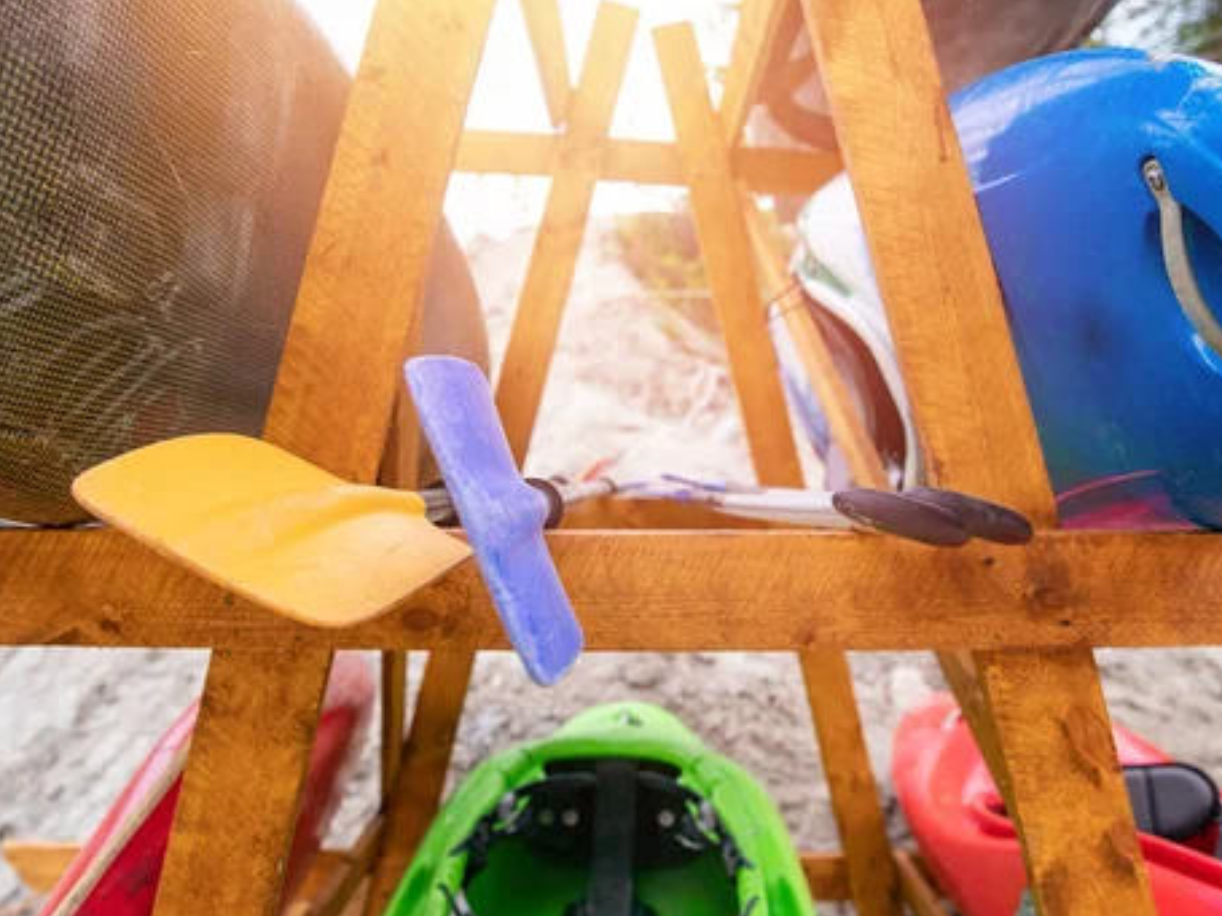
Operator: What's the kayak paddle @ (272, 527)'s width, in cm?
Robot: ~16 centimetres
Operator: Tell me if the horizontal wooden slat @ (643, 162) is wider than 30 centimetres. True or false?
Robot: False
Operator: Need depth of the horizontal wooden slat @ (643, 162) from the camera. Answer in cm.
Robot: ~252 centimetres
